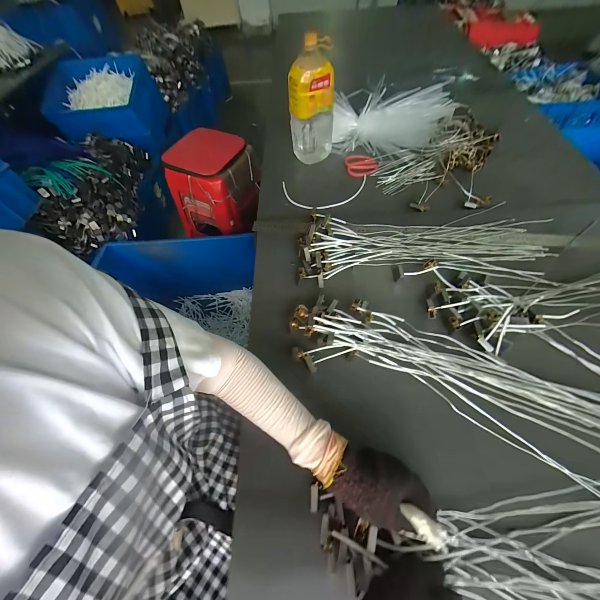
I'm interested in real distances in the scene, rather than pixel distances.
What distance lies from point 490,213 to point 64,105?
2.302 m

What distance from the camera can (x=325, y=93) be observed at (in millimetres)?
705

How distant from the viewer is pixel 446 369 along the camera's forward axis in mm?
463

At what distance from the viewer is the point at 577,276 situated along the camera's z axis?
1.909 feet

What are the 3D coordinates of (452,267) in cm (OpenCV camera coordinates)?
(33.7, -7.2, 58.1)

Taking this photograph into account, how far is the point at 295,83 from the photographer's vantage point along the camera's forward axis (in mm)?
684

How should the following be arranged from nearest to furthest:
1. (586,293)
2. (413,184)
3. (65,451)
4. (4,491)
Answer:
(4,491) < (65,451) < (586,293) < (413,184)

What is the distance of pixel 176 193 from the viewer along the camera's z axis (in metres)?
1.113

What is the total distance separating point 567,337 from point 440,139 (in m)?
0.645

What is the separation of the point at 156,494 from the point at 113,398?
10.6 centimetres

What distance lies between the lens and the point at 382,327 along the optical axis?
0.514 metres

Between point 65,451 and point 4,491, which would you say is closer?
point 4,491

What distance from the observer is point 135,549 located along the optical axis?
0.714ft

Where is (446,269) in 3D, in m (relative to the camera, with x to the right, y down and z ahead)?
(0.324, -0.069, 0.581)

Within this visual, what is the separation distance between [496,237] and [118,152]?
1911 mm

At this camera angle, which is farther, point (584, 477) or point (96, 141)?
point (96, 141)

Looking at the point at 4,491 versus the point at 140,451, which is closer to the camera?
the point at 4,491

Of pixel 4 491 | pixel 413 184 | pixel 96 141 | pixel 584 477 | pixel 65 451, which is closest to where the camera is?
pixel 4 491

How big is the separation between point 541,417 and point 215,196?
110.7 cm

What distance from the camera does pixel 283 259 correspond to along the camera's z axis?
642mm

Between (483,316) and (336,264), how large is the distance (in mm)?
310

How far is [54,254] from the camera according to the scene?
18.1 centimetres

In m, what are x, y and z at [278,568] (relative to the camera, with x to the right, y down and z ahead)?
(-0.032, 0.399, 0.390)
